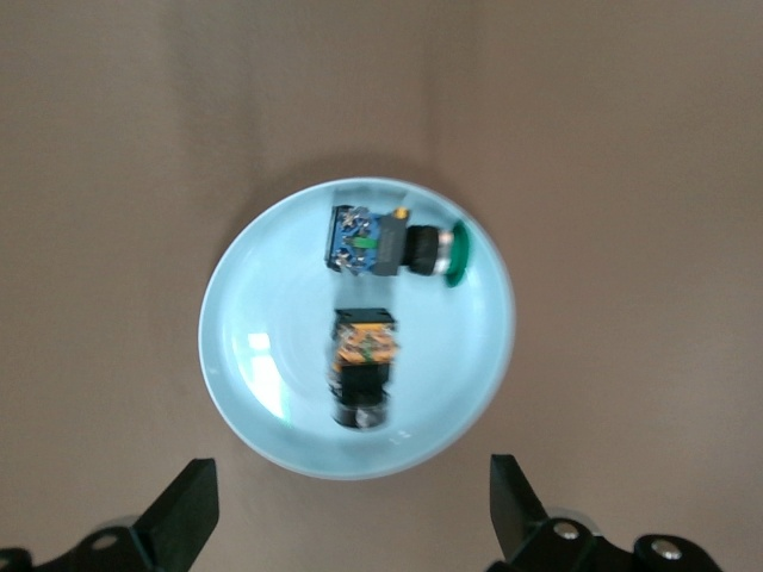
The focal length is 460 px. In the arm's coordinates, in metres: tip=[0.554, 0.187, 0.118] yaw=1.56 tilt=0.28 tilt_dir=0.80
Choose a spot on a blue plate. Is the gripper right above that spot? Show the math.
Blue plate: pixel (274, 294)
Where the gripper would land: (325, 339)
Error right in the image ≈ -0.028 m
Error up in the image ≈ 0.031 m
Image right, in the arm's axes = (cos(yaw), sin(yaw)) = (cos(1.56), sin(1.56)) = (0.011, 1.000)
Image up, in the arm's axes = (-sin(yaw), cos(yaw)) = (-1.000, 0.011)
Move = error right · image right + error up · image up = -0.028 · (0.011, 1.000) + 0.031 · (-1.000, 0.011) = (-0.031, -0.028) m
Target = tip + move = (0.554, 0.187) + (-0.031, -0.028) = (0.523, 0.159) m
Distance to move = √((-0.031)² + (-0.028)²) = 0.042 m
Lined up (within 0.02 m)? 0.042 ≥ 0.02, so no
